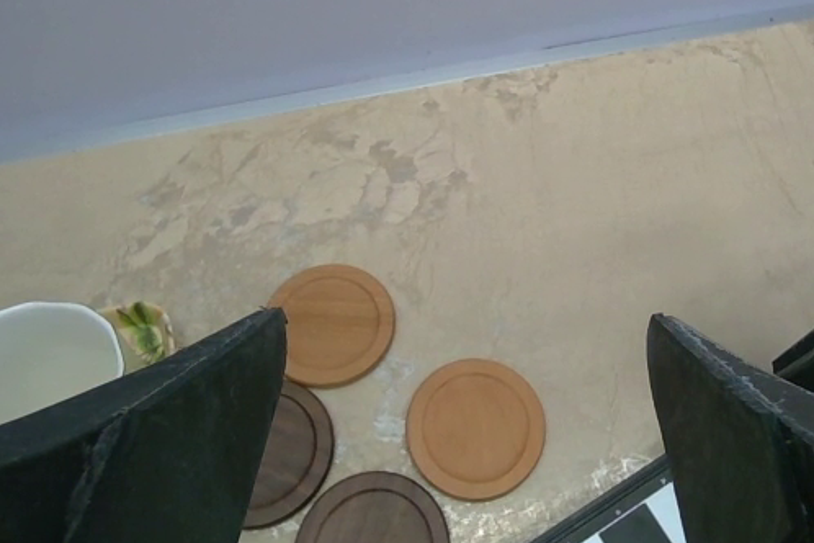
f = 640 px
In reality, the tan coaster at (474, 417) is 89 mm wide.
The dark coaster at (299, 447) sits 393 mm from the camera.
